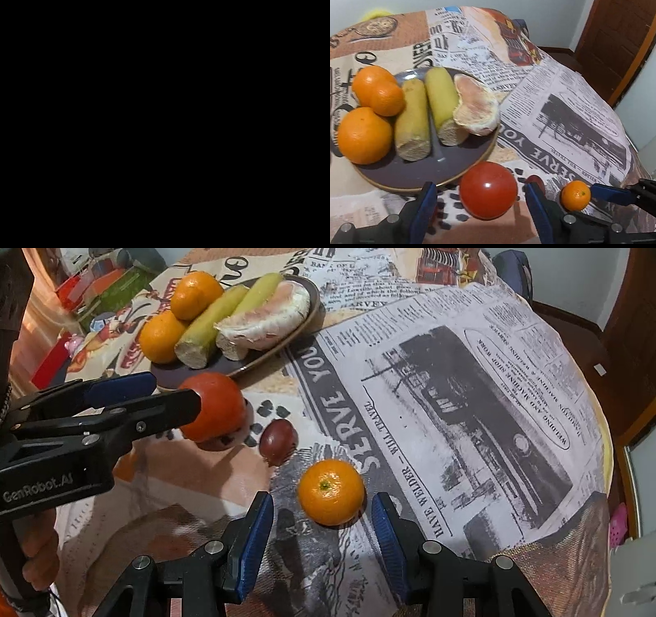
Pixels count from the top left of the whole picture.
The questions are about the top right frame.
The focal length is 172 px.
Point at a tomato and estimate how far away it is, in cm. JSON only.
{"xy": [488, 190], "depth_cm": 12.5}
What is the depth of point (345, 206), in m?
0.126
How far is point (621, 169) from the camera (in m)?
0.196
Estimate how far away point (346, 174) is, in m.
0.145
